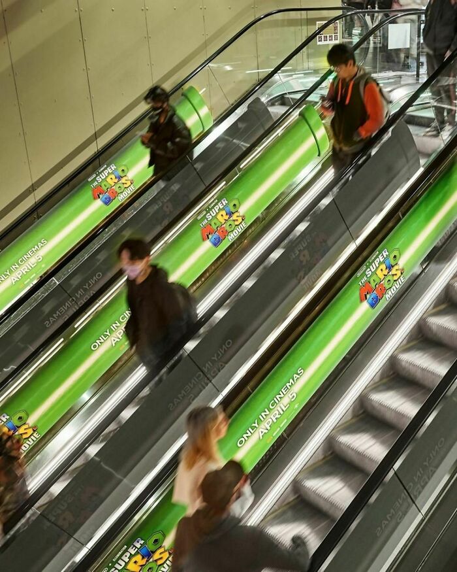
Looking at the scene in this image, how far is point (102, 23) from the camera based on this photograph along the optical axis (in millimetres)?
7867

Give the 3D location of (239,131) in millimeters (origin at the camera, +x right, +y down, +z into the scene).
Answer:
(111, -1592, 6852)

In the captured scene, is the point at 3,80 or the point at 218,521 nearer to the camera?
the point at 218,521

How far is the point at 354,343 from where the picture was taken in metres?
4.11

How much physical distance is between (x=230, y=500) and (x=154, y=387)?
150cm

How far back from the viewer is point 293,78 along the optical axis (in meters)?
7.82

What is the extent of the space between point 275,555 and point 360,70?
3.50 metres

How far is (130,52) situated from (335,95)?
13.3ft

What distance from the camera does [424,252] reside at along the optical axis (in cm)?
429

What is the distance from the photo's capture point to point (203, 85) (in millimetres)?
8148

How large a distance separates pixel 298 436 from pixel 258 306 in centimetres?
88

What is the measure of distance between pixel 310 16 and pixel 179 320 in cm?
691

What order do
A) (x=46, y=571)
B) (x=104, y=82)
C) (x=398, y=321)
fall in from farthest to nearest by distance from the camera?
1. (x=104, y=82)
2. (x=398, y=321)
3. (x=46, y=571)

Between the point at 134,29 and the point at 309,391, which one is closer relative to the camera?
the point at 309,391

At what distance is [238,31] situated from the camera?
29.7ft

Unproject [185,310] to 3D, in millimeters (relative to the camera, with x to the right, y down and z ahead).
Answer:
(-258, 146, 4000)

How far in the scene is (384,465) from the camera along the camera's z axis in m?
2.77

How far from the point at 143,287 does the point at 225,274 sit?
1.34 m

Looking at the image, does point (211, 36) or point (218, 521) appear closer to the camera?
point (218, 521)

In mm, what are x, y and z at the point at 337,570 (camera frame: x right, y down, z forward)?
(455, 1188, 2773)

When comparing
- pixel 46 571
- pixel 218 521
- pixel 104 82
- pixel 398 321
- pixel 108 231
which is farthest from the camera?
pixel 104 82

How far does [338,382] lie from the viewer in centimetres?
403

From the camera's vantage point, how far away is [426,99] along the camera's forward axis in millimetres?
4746
